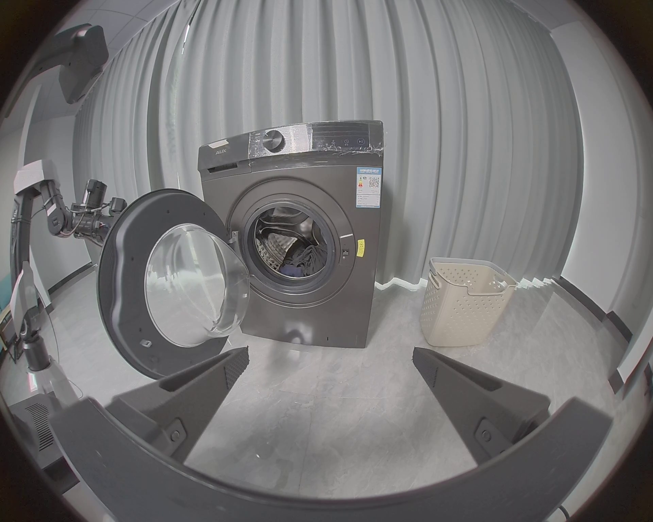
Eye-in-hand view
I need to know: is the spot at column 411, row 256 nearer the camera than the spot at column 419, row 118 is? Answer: No.
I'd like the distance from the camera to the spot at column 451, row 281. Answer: Around 788 millimeters.
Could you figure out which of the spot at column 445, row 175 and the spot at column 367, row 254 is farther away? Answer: the spot at column 445, row 175
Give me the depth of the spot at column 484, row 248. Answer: Somewhere near 1005 millimeters.
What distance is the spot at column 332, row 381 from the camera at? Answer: I'd estimate 591 millimeters.
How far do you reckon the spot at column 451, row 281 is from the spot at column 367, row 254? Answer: The distance is about 594 millimeters.
